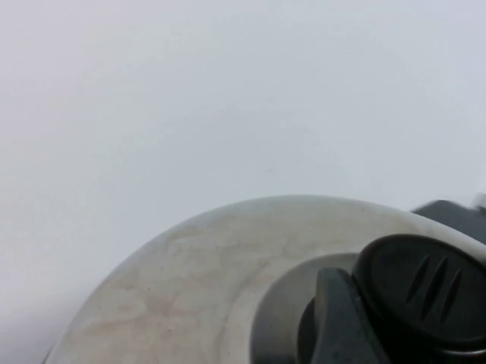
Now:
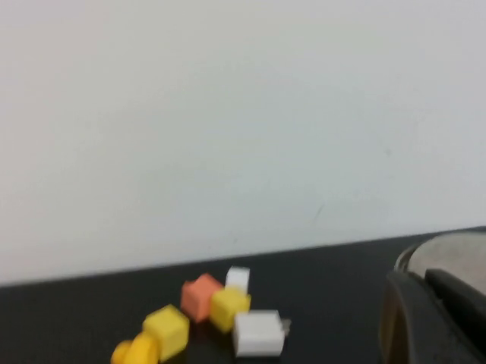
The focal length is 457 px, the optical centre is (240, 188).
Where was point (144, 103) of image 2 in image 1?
out of view
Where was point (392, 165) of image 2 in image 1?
[266, 189]
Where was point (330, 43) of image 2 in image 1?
[168, 29]
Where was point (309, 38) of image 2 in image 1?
[133, 21]
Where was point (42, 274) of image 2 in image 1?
out of view
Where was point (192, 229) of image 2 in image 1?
out of view
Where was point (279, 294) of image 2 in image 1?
out of view
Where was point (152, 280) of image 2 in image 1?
out of view
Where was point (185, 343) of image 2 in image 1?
out of view
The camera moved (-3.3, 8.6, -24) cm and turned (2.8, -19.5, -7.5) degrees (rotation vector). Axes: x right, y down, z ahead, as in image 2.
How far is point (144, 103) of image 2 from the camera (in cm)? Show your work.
Same point in image 1: out of view, so can't triangulate
Depth by eye ≈ 60.1 cm
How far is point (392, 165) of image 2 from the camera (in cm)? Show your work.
Same point in image 1: (266, 189)
Lens distortion: small
With the camera's turn undone = (266, 189) rotated by (-2.8, 19.5, 7.5) degrees = (429, 227)
Parallax in y = 227 - 165 = 62 px
Pixels from centre = 227 - 188 = 39 px
Depth = (focal length × move down - pixels from centre × move ahead) / parallax = (457 × 8.6 - 39 × (-24)) / 62 = (3930.2 - (-936)) / 62 = 4866.2 / 62 = 78.5 cm
